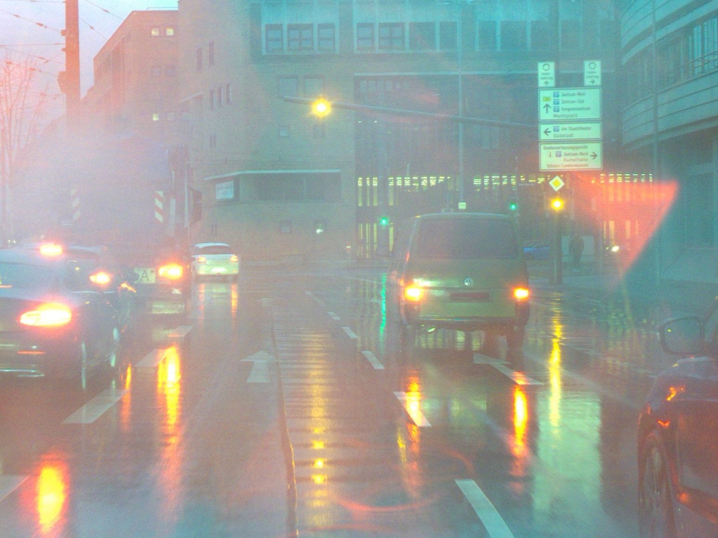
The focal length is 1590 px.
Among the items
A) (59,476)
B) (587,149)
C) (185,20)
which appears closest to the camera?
(59,476)

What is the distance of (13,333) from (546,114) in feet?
143

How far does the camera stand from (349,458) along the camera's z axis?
21.5m

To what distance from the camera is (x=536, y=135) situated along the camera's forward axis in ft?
185

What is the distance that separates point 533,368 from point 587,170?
716 cm

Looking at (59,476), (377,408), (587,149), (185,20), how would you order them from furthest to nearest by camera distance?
(587,149) > (185,20) > (377,408) > (59,476)

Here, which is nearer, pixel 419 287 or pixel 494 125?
pixel 419 287

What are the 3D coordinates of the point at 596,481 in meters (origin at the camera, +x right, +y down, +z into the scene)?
(8.31, 7.41, 56.10)

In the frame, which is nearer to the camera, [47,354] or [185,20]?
[47,354]

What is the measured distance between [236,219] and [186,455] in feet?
14.6

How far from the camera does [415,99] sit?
56423 millimetres

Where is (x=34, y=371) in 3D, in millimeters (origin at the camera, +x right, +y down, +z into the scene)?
(-2866, 900, 14046)

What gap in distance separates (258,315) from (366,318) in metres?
8.29

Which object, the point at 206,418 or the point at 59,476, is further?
the point at 206,418

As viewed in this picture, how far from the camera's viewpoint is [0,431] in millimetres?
13976

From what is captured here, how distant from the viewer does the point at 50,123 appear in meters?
29.2

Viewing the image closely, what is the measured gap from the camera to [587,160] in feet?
184

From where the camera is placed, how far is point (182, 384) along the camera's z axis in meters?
29.0

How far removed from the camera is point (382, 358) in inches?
851

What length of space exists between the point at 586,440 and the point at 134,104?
30780mm

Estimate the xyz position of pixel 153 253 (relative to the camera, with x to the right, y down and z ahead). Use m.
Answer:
(-3.75, -0.28, 29.03)

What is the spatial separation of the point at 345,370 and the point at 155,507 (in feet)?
29.8

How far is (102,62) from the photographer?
29077 mm
